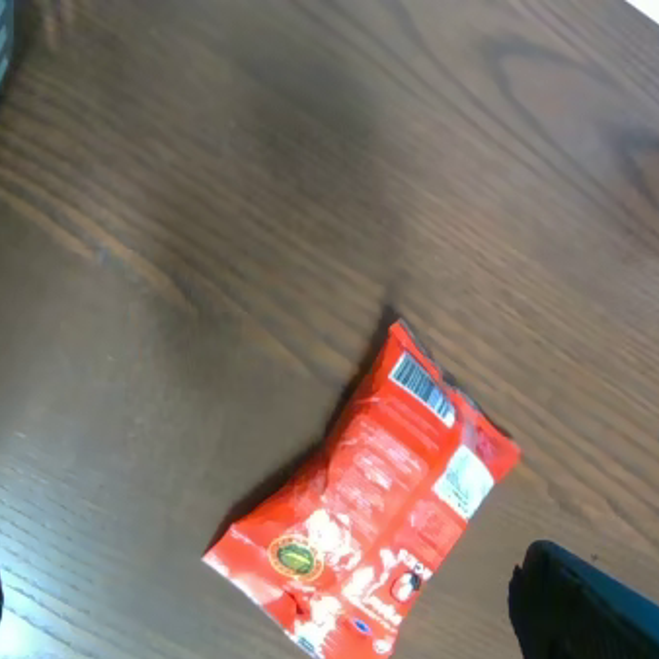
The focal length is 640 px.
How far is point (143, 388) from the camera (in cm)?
34.1
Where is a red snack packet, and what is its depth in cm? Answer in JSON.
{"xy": [332, 554], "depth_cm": 32.6}
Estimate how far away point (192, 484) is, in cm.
34.2
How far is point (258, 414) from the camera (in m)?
0.354
